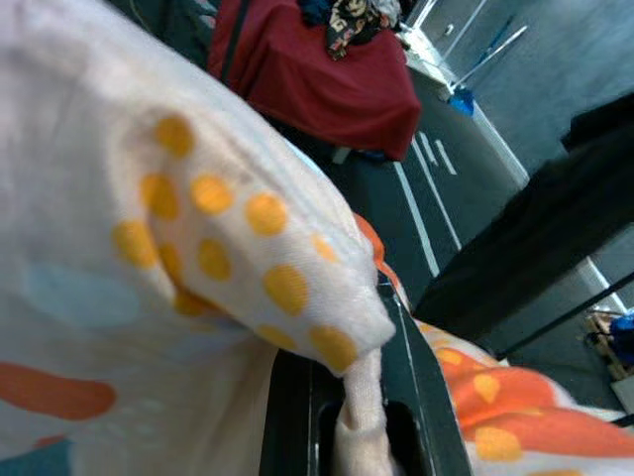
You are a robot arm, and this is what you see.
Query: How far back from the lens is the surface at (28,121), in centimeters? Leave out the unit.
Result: 6
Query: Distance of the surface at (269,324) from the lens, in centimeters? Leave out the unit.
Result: 6
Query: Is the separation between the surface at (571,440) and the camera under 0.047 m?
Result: No
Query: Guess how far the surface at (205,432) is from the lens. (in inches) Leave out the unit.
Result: 4
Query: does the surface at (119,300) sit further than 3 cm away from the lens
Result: Yes
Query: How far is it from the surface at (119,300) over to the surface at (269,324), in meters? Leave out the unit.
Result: 0.03
